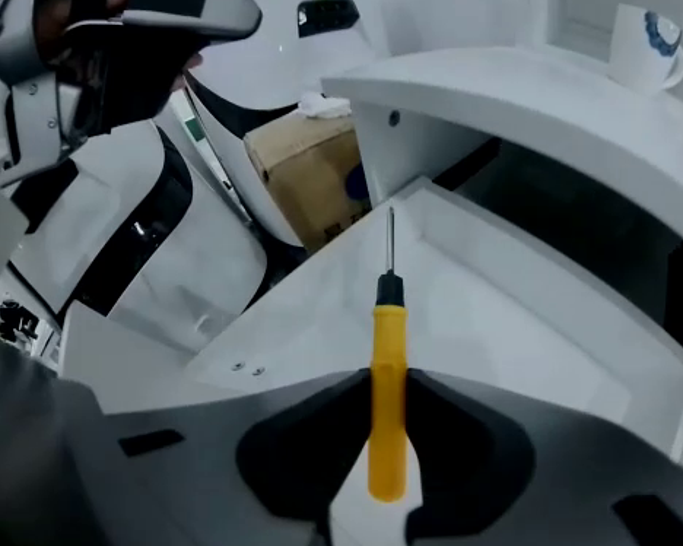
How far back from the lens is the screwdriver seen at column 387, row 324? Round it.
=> Approx. 11 cm
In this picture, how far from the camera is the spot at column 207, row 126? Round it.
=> Approx. 53 cm
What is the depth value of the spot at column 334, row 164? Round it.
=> Approx. 28 cm
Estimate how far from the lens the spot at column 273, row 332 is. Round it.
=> Approx. 23 cm
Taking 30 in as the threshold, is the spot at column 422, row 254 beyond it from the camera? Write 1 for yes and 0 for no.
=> 0
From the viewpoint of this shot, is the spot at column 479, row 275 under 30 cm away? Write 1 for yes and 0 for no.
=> 1
